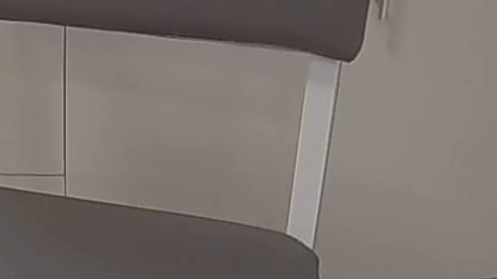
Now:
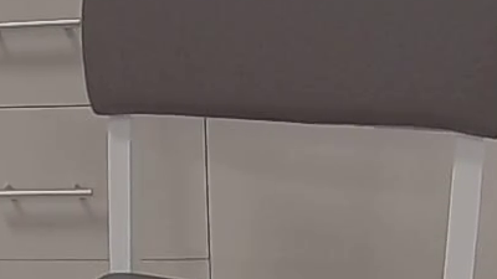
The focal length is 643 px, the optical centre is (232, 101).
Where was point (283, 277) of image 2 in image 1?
[139, 198]
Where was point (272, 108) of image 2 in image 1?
[130, 19]
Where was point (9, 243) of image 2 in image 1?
out of view
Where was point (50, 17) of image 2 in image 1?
out of view
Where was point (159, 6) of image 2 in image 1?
out of view
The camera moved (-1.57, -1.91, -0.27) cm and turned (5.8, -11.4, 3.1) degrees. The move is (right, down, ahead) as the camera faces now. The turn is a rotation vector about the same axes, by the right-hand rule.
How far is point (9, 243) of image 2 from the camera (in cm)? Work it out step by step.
Match in image 1: out of view, so can't triangulate
Depth ≈ 86.6 cm
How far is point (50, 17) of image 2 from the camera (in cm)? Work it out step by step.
Match in image 1: out of view, so can't triangulate
Depth ≈ 79.3 cm
